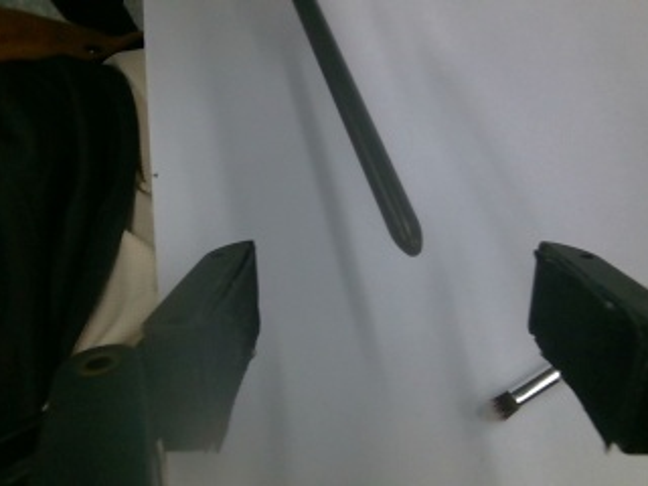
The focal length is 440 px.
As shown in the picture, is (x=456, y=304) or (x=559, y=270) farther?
(x=456, y=304)

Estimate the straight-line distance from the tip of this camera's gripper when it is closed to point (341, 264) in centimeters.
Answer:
7.1

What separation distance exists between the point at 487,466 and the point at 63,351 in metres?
0.23

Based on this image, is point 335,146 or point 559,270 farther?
point 335,146

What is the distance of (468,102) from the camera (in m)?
0.18

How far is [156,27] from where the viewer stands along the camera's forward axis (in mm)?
222

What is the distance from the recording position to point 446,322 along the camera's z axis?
16.9 centimetres

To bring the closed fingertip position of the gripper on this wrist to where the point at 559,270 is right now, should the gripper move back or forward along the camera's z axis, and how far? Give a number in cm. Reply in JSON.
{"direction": "back", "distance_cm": 2.8}

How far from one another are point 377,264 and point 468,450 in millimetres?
78

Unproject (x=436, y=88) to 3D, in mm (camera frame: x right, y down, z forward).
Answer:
(49, -67, 186)

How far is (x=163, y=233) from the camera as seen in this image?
7.89 inches

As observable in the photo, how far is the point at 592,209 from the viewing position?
164 millimetres

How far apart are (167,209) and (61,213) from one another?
0.10 m

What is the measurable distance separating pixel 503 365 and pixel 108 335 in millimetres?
220

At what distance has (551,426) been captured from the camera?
0.15 meters

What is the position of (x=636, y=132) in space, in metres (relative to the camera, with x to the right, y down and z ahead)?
(0.125, -0.044, 0.165)

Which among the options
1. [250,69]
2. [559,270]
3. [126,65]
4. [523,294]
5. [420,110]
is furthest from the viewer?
[126,65]

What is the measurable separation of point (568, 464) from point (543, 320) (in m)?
0.10

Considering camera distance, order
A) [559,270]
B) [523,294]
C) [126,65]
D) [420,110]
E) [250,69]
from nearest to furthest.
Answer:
1. [559,270]
2. [523,294]
3. [420,110]
4. [250,69]
5. [126,65]

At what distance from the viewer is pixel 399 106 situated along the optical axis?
0.19m

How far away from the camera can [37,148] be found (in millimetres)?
266

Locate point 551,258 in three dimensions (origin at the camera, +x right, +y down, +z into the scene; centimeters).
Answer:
(4.7, 0.3, 8.7)

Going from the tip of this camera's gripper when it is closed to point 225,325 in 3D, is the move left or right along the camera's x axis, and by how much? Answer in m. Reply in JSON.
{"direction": "left", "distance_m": 0.035}

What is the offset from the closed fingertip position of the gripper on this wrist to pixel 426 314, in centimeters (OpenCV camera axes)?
(2.3, 2.2, 6.0)

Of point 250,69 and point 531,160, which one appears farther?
point 250,69

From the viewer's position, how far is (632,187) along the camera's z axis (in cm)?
16.2

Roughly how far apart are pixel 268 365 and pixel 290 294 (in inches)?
1.17
